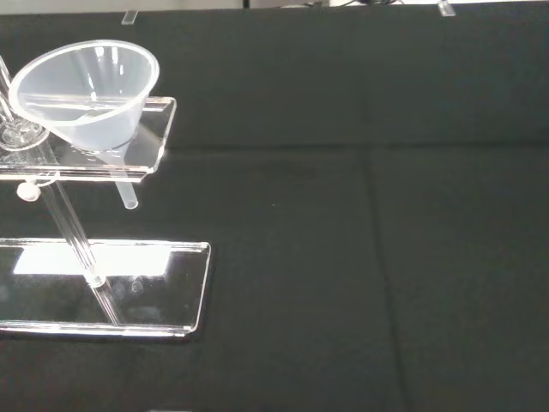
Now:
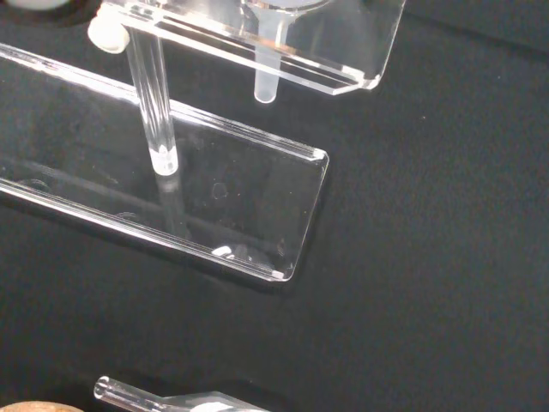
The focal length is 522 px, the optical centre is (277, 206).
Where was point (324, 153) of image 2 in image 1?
[207, 243]
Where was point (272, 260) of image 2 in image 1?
[181, 319]
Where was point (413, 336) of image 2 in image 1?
[289, 341]
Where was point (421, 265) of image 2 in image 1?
[287, 295]
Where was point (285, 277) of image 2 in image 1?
[192, 328]
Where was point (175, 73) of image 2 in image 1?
[96, 223]
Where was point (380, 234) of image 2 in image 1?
[255, 284]
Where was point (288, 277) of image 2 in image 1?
[194, 327]
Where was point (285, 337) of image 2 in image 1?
[199, 367]
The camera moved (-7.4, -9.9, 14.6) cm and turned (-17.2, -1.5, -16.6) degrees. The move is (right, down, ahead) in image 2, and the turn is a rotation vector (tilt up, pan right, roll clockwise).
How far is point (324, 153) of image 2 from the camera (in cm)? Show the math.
Same point in image 1: (207, 243)
Lens distortion: small
With the camera's turn undone = (207, 243) rotated by (17.2, 1.5, 16.6) degrees = (234, 66)
Disparity in x = 234 - 324 = -90 px
Pixels from centre = 234 - 277 = -43 px
Depth = (focal length * move right - pixels from centre * move ahead) / disparity = (522 * (-7.4) - (-43) * 14.6) / (-90) = (-3862.8 - (-627.8)) / (-90) = -3235 / (-90) = 35.9 cm
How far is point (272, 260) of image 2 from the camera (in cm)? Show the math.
Same point in image 1: (181, 319)
Lens distortion: small
With the camera's turn undone = (181, 319) rotated by (17.2, 1.5, 16.6) degrees = (191, 133)
Disparity in y = 133 - 260 = -127 px
Pixels from centre = 133 - 206 = -73 px
Depth = (focal length * move down - pixels from centre * move ahead) / disparity = (522 * (-9.9) - (-73) * 14.6) / (-127) = (-5167.8 - (-1065.8)) / (-127) = -4102 / (-127) = 32.3 cm
